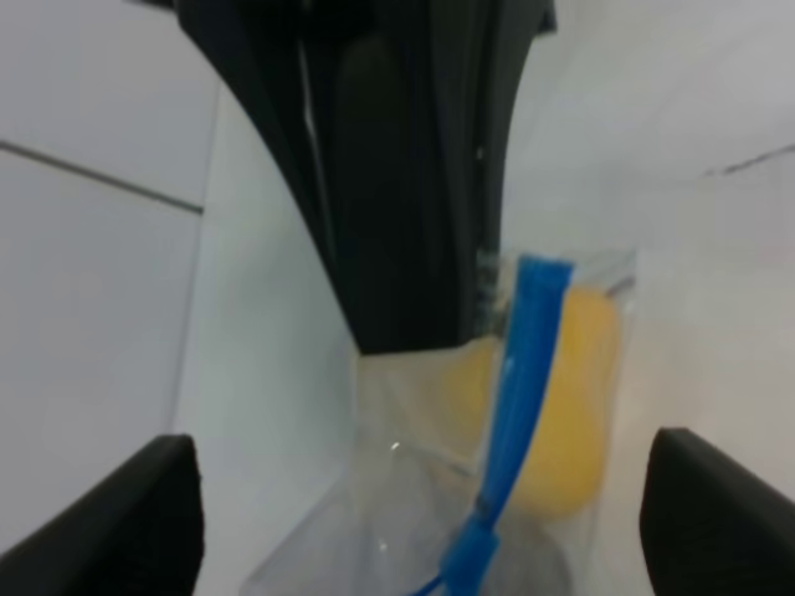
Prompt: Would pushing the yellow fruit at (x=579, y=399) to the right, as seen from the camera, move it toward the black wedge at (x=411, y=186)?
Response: no

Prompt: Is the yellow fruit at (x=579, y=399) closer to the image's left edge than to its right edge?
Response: no

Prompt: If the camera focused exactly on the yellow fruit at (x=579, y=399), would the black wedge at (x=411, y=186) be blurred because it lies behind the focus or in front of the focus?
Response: in front of the focus

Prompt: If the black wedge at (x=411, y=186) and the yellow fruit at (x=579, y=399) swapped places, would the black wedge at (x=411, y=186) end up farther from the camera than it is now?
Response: yes

